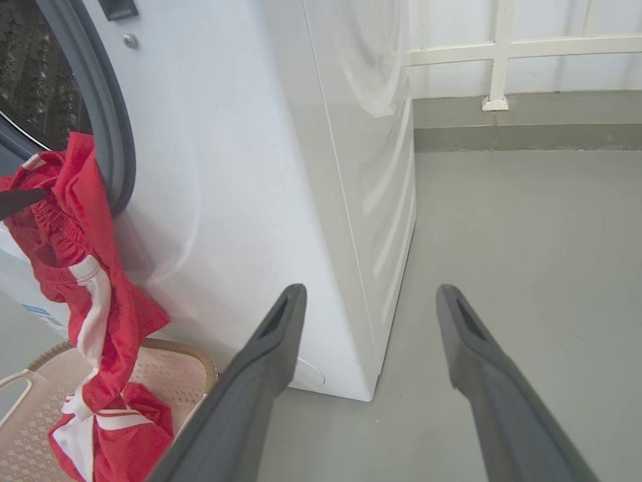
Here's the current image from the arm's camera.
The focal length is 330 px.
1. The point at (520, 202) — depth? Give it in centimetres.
65.8
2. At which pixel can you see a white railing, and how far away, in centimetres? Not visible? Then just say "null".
(498, 60), 75.3 centimetres
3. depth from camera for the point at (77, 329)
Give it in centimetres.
34.6
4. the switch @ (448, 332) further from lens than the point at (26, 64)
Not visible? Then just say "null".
null
